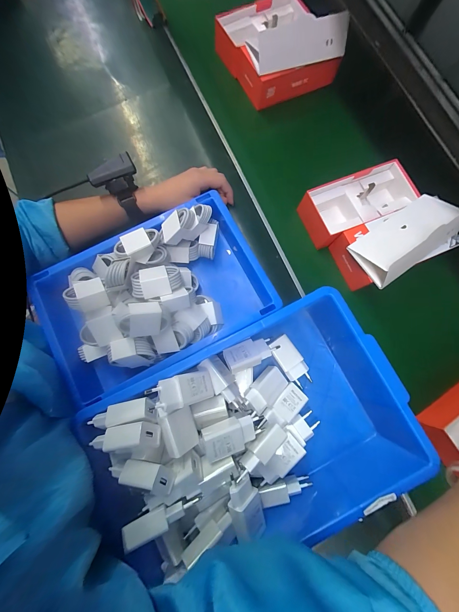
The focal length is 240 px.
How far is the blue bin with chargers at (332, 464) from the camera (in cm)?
31.0
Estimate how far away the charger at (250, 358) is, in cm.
35.3
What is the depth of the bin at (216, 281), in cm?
34.8
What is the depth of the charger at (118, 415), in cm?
27.4
